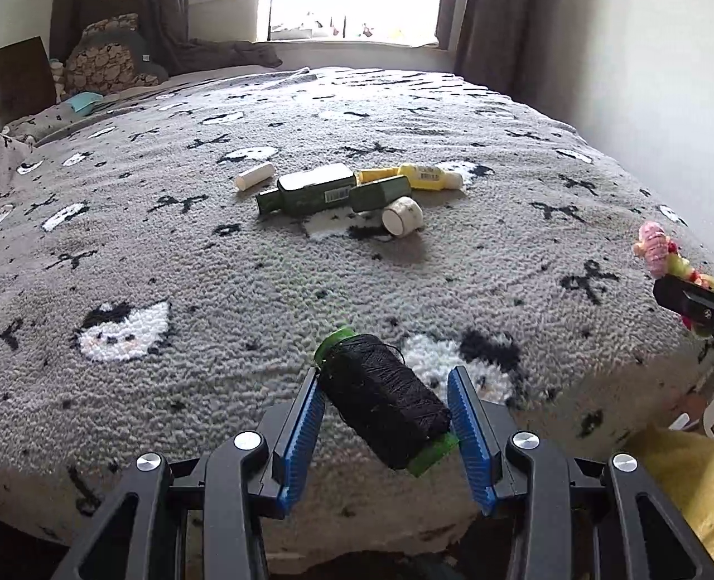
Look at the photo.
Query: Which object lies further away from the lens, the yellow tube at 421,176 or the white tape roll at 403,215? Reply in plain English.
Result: Probably the yellow tube.
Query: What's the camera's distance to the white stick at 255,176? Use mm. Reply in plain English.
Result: The depth is 399 mm.
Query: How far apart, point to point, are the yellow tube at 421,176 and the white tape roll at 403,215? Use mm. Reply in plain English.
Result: About 106 mm, straight-line.
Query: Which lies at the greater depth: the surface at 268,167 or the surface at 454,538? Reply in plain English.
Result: The surface at 268,167, it's more distant.
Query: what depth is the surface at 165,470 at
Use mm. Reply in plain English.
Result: 65 mm or so.
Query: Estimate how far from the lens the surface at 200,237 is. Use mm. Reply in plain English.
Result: Looks like 318 mm.
